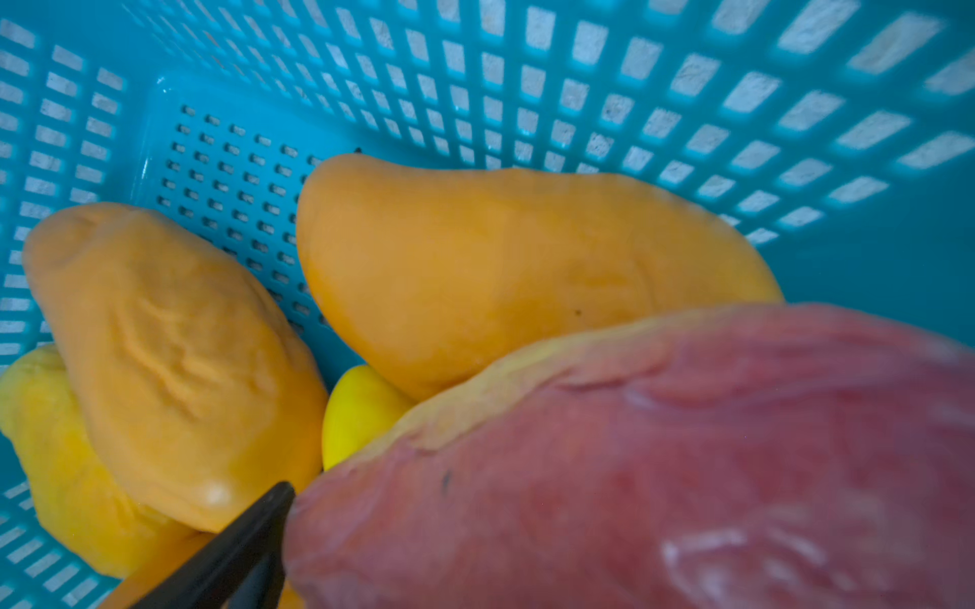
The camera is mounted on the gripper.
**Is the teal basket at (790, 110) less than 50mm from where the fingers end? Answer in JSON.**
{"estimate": false}

